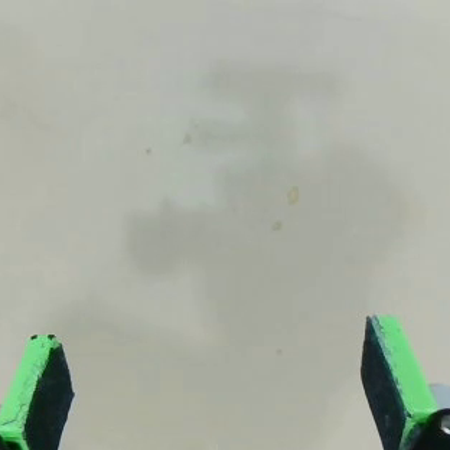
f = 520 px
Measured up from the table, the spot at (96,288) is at 0.0 centimeters.
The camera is 33.3 centimeters above the table.
